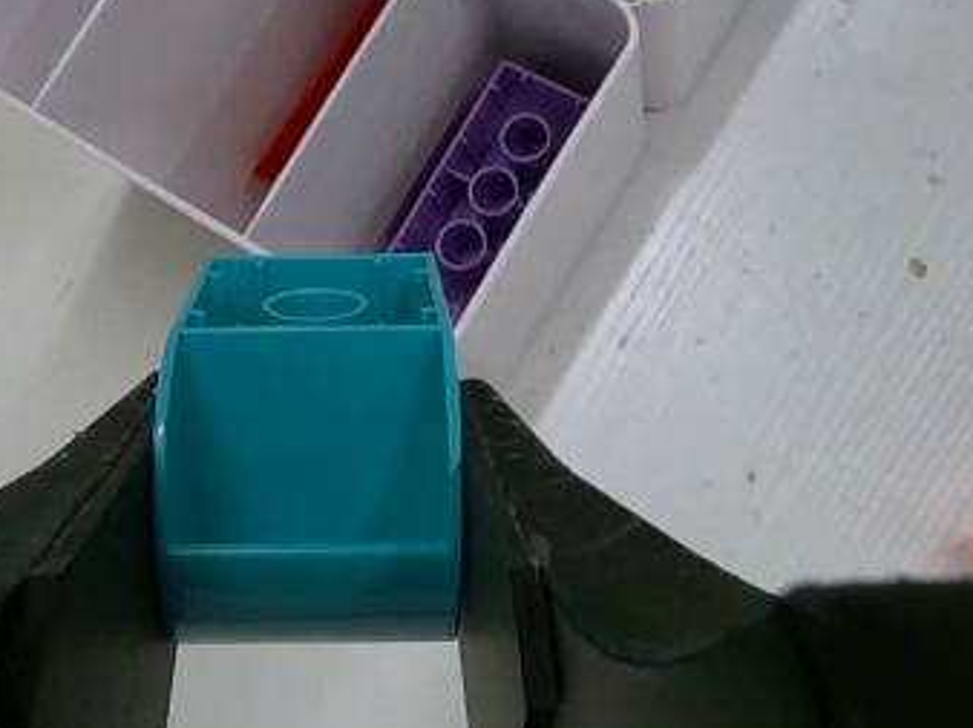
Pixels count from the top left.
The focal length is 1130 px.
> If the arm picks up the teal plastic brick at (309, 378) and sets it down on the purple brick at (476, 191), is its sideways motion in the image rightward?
yes
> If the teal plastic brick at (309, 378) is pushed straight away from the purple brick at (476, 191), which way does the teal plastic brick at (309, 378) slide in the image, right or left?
left
